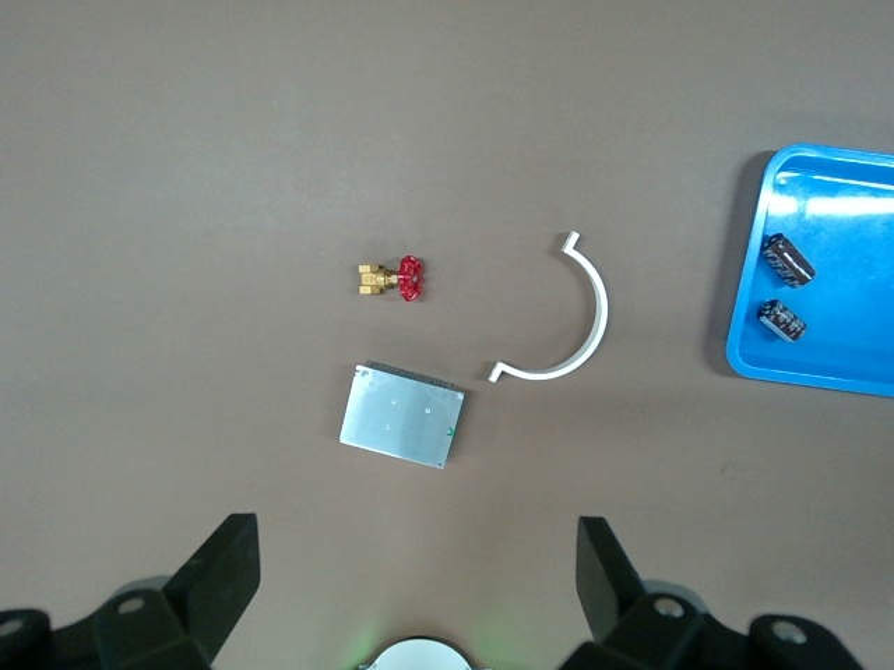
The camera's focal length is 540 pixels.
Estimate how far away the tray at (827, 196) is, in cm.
59.9
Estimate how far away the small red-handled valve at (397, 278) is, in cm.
63.7
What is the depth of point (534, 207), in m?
0.629
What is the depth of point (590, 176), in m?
0.622
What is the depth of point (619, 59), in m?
0.599
